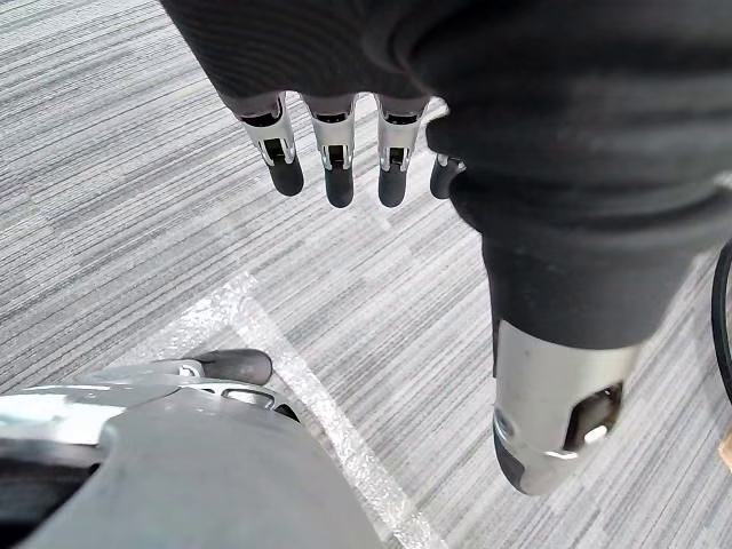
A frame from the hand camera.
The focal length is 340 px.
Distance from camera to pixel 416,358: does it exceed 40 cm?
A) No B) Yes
B)
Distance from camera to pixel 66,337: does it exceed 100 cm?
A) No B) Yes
A)
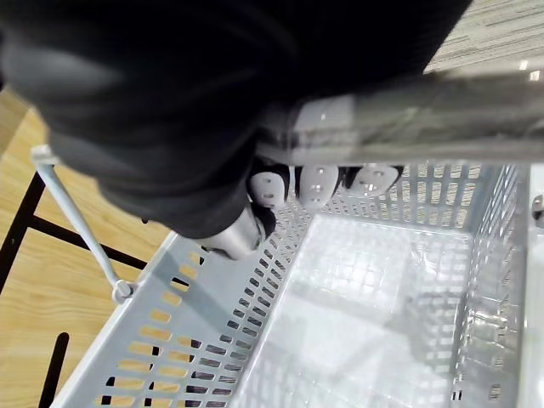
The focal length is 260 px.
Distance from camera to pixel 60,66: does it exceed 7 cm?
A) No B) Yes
A)
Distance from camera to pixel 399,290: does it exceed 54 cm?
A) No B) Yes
A)
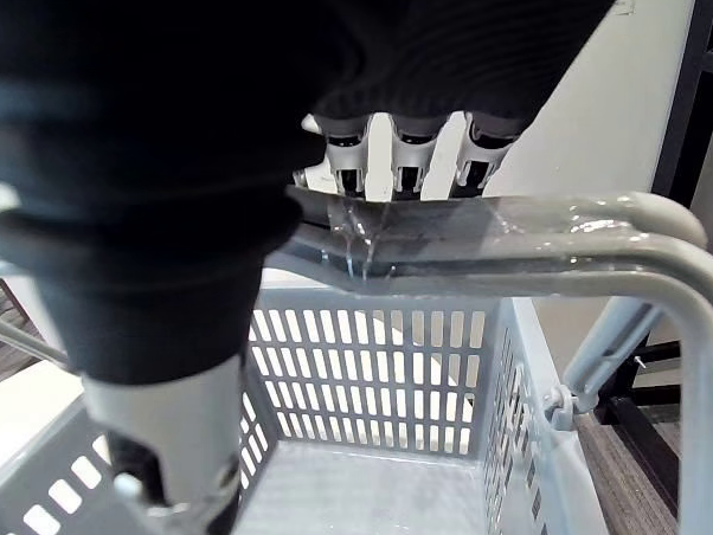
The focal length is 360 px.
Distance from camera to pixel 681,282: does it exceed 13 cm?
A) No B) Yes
A)
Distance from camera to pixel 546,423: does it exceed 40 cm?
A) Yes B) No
B)
